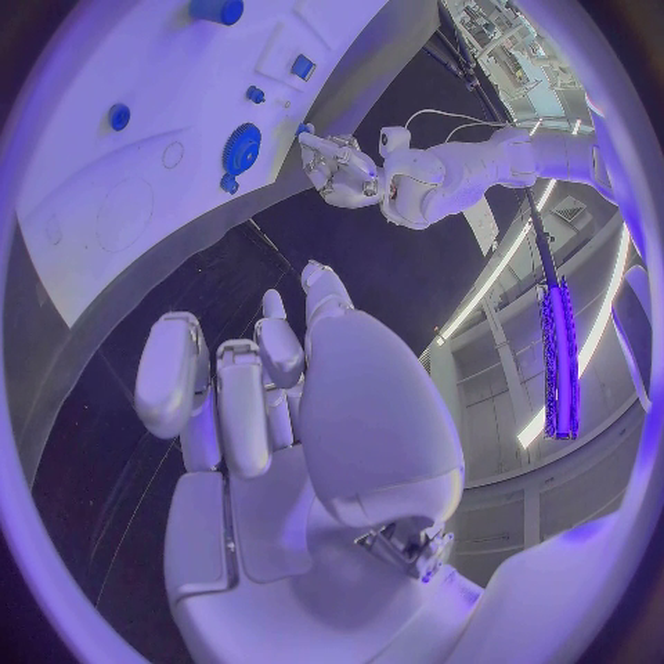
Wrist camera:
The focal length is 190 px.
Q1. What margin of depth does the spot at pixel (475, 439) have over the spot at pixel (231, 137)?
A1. Something like 72.0 in.

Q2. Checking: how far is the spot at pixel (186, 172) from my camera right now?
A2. It's 5.4 in away.

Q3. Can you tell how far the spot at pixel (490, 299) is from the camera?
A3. Depth: 87.6 in.

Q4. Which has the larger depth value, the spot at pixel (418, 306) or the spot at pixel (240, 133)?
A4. That would be the spot at pixel (418, 306).

